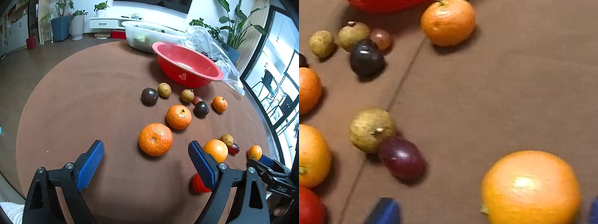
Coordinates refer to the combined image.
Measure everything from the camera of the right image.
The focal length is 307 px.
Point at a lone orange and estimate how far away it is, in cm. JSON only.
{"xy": [530, 196], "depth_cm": 10.2}
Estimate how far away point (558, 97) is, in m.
0.163
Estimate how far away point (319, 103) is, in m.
0.213
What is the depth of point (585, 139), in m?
0.144
